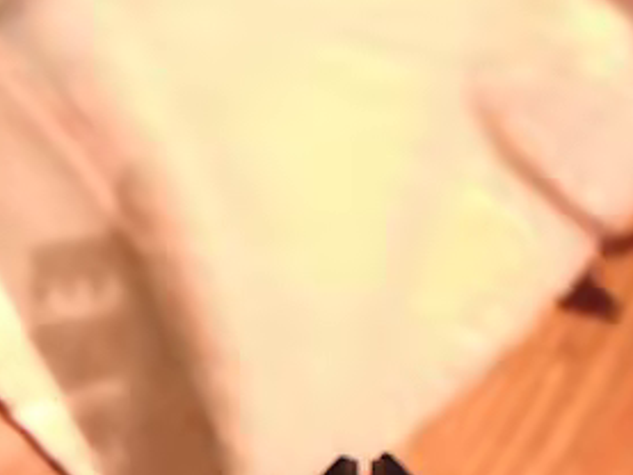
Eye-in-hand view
Where along the depth axis is the tea towel at 268,115, counting from the camera? [centimetres] Digits only.
18.5
Where along the depth axis is pixel 405,145, counting from the camera? [centimetres] Digits only.
19.9
Where along the depth axis is pixel 151,256, counting from the camera? [centimetres] Digits only.
16.9
